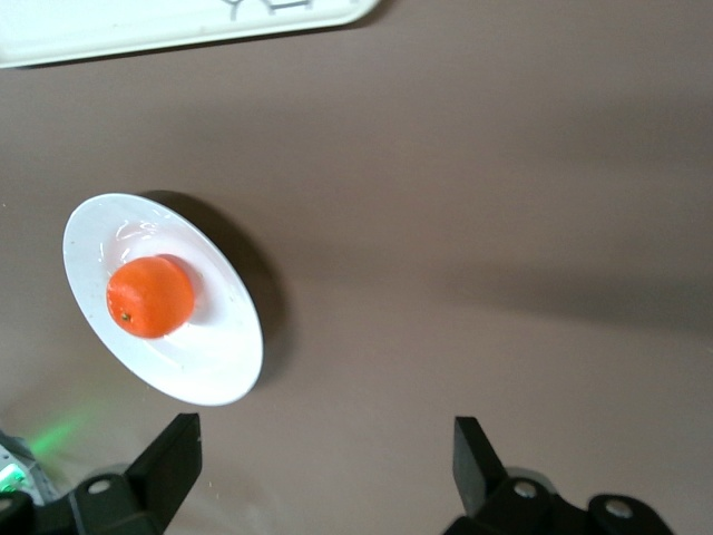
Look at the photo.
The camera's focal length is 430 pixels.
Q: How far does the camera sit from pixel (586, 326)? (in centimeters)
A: 28.9 cm, roughly.
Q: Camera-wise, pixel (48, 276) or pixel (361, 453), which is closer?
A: pixel (361, 453)
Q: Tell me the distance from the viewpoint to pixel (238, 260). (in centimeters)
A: 38.0 cm, roughly.
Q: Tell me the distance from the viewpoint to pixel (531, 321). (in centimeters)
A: Maybe 30.2 cm.
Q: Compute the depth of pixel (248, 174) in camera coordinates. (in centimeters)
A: Depth: 33.4 cm.
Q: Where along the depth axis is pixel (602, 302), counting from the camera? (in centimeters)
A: It's 27.8 cm away.
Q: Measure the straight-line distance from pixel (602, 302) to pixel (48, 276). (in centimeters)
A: I'd say 57.0 cm.
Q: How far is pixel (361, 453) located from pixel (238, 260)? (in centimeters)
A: 23.0 cm or so.
